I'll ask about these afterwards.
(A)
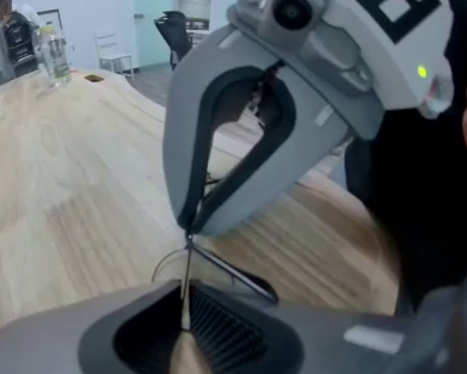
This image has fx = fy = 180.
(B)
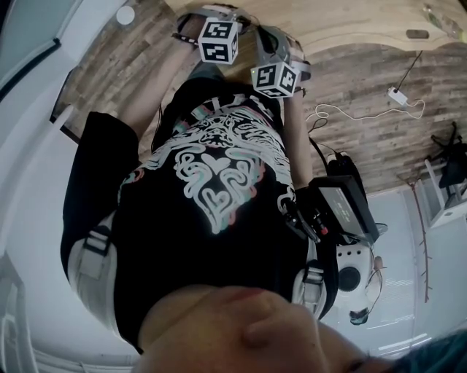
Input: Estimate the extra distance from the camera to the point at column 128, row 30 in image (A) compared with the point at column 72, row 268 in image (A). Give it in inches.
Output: 83.0in
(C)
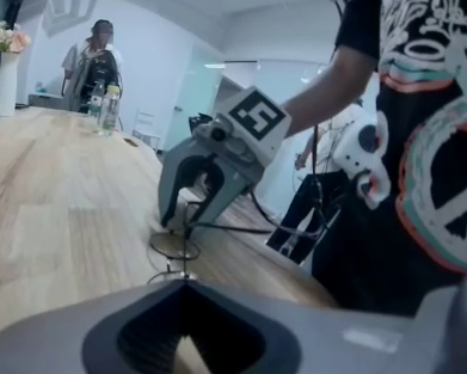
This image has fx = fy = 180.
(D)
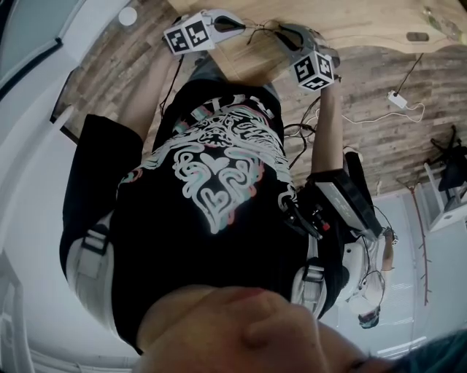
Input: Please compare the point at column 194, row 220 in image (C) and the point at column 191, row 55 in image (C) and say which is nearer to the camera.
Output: the point at column 194, row 220 in image (C)
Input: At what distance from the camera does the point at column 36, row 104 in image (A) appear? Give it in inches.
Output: 9.2in
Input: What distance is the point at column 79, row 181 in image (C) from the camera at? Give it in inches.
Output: 7.9in
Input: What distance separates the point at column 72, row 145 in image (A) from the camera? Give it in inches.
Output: 6.7in
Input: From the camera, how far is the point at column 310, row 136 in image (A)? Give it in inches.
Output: 4.6in
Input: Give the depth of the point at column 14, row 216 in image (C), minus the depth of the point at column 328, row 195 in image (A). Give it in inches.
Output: -4.6in
